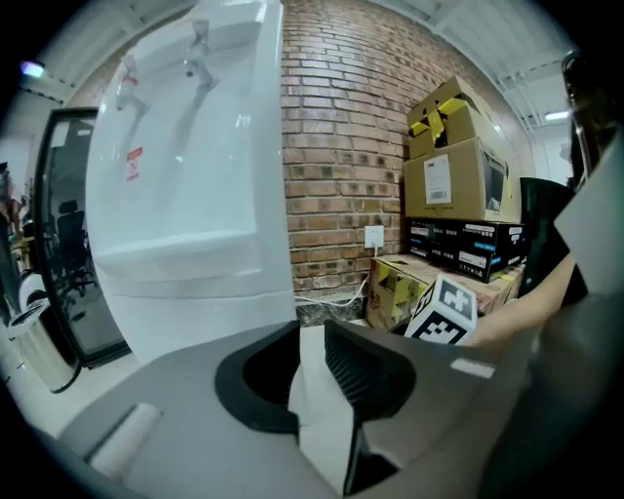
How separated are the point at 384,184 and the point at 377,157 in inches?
4.60

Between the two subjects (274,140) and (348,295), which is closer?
(274,140)

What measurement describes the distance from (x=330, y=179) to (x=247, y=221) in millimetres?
469

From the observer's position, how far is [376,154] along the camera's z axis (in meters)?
0.512

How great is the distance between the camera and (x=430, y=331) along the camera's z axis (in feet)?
0.427

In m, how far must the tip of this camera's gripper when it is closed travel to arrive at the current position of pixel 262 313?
0.065

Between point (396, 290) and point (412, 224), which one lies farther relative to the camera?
point (412, 224)

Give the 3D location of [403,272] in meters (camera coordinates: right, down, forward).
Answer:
(0.272, 0.071, 0.391)

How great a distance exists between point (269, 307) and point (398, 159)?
72.3cm

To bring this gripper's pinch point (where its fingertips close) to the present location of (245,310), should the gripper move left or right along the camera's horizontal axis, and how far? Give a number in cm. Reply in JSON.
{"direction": "left", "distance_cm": 7.4}

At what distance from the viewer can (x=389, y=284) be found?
0.446 m

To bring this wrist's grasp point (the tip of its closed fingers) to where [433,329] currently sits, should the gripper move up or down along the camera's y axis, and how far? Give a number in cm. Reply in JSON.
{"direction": "down", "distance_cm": 4.0}

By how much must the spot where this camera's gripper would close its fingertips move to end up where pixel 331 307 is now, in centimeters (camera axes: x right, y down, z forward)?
(8.2, 20.0, 49.3)

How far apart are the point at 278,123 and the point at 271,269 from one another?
0.441 feet

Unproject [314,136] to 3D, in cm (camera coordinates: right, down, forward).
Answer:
(1.3, -41.8, 47.3)

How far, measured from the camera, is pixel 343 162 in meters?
0.507

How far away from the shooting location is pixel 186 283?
11.2 cm

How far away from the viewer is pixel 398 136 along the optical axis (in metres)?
0.503

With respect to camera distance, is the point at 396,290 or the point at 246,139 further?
the point at 396,290

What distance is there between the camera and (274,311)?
0.464 ft

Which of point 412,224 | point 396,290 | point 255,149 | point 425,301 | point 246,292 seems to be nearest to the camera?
point 255,149

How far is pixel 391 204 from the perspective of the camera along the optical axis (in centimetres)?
56.2

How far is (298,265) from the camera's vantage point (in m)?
0.569

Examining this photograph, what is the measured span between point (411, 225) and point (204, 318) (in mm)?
713

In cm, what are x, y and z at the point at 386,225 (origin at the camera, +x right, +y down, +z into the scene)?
(32.0, -9.7, 57.9)

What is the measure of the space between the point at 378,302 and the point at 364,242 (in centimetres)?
24.6

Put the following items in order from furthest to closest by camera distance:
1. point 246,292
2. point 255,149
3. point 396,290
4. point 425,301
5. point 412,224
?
point 412,224, point 396,290, point 425,301, point 246,292, point 255,149
